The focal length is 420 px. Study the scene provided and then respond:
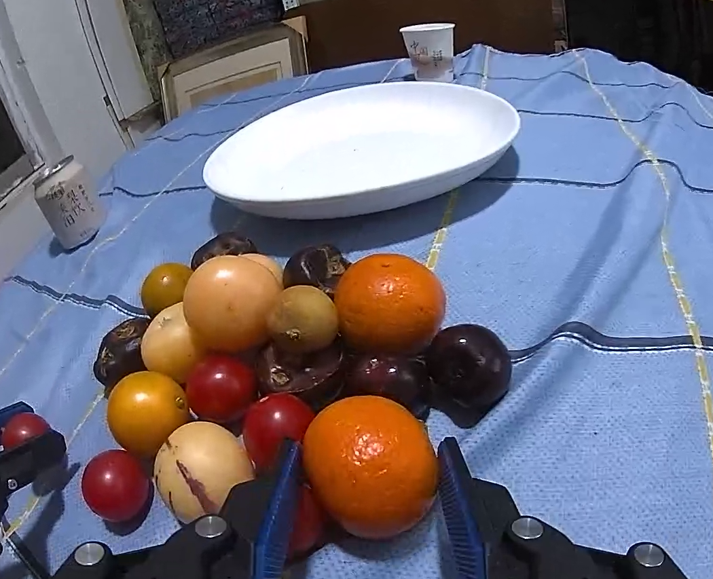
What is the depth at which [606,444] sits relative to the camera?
127mm

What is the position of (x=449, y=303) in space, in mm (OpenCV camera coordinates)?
(45, 7, 201)

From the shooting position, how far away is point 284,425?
13.6cm

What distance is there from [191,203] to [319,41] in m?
1.203

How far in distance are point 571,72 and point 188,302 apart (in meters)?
0.577

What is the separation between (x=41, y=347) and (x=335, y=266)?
0.244 metres

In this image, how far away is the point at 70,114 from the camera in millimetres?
1147

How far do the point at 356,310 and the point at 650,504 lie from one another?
134 millimetres

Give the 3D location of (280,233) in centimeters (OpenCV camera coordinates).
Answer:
(-5.2, -3.9, 28.3)

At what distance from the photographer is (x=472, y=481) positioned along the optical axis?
0.088 meters

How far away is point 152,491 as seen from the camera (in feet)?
0.491

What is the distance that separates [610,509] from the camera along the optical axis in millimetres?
109

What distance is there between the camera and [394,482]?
0.332 ft

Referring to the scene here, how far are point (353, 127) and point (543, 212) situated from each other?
22.3cm

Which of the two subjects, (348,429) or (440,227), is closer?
(348,429)

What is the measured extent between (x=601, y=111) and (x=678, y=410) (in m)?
0.377

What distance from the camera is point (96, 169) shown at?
4.259ft

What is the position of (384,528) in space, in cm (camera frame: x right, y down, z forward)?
(0.7, 6.7, 10.4)

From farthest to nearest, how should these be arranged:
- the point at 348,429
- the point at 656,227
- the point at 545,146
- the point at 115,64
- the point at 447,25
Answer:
the point at 115,64
the point at 447,25
the point at 545,146
the point at 656,227
the point at 348,429

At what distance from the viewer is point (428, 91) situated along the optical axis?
0.385 metres

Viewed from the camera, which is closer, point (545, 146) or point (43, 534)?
point (43, 534)

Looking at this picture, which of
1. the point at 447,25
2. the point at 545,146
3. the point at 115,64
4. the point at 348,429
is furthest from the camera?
the point at 115,64

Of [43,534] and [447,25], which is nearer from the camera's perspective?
[43,534]
